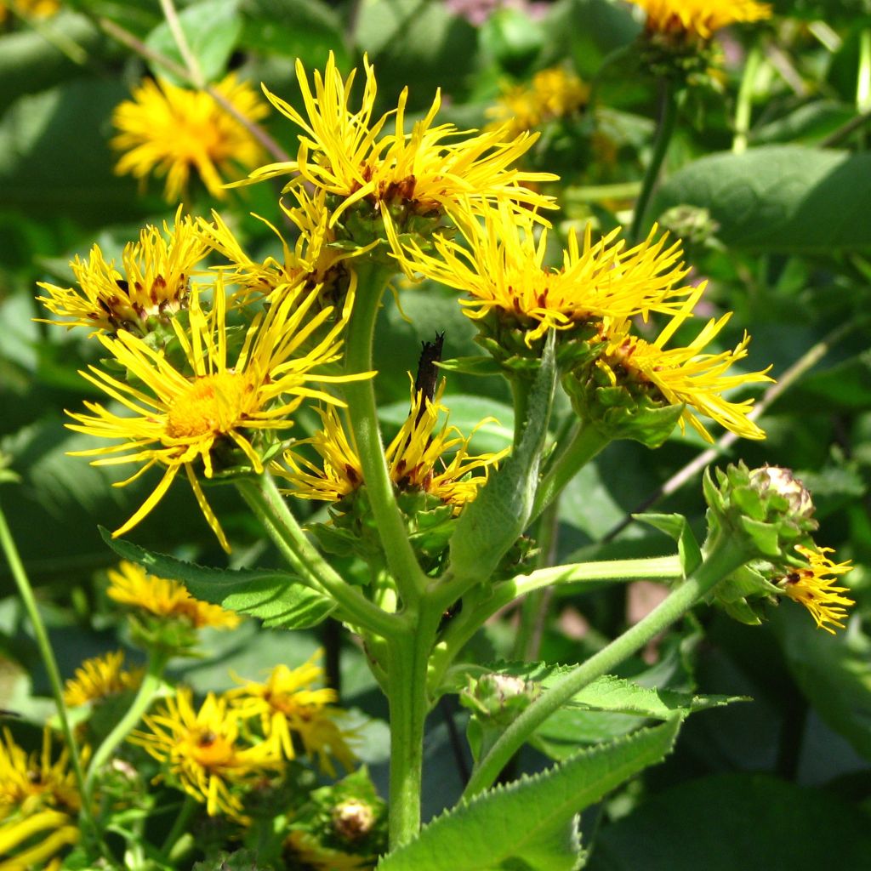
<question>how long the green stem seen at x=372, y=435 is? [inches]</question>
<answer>3.1 inches.</answer>
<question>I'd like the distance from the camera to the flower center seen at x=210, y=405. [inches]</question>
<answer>15.6 inches.</answer>
